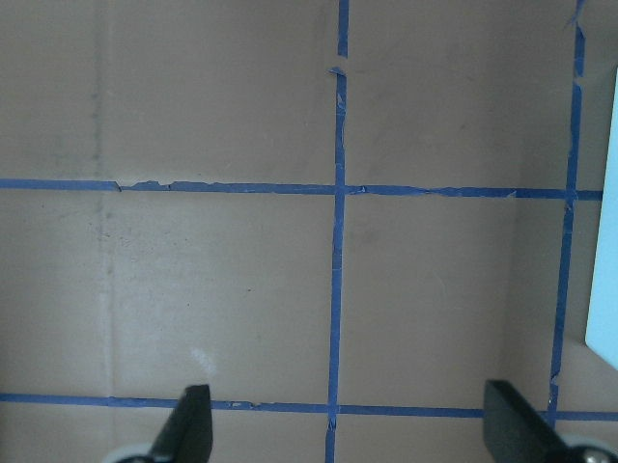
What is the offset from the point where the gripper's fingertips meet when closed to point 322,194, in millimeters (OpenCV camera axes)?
(-3, -96, 306)

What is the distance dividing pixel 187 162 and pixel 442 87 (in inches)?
10.72

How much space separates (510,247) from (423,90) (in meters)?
0.19

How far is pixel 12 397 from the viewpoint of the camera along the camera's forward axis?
19.72 inches

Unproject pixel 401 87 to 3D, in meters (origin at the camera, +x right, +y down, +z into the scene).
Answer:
(0.087, -0.143, 0.451)

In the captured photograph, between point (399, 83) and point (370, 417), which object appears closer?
point (399, 83)

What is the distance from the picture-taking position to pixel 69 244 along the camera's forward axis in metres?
0.48

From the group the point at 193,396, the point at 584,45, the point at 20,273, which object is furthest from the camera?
the point at 20,273

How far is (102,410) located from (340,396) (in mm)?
267

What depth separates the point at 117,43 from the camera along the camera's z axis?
455 millimetres

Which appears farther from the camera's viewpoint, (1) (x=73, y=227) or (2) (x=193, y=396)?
(1) (x=73, y=227)

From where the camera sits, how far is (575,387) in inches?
18.91

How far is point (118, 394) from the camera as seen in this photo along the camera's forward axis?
497 mm

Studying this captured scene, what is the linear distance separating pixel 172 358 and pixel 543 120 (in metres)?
0.47

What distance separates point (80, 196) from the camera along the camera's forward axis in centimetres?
47.3

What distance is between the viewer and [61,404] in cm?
50.0

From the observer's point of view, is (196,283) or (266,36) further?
(196,283)

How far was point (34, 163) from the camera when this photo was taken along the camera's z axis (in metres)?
0.47

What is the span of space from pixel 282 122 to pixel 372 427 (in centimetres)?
34.4

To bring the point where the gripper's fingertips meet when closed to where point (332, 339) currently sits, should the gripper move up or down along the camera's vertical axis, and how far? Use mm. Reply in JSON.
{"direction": "down", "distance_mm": 60}

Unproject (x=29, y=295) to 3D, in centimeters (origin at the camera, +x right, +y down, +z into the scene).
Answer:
(-31.2, 7.4, 48.7)

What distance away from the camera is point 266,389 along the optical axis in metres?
0.49

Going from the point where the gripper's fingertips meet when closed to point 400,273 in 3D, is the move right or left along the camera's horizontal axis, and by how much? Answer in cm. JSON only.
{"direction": "right", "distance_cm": 8.0}

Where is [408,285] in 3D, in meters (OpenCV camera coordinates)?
(0.100, 0.060, 0.473)

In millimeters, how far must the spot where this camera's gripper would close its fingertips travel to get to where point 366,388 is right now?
350

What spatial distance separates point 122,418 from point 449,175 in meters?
0.45

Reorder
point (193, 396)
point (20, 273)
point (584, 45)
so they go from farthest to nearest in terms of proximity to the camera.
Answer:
1. point (20, 273)
2. point (584, 45)
3. point (193, 396)
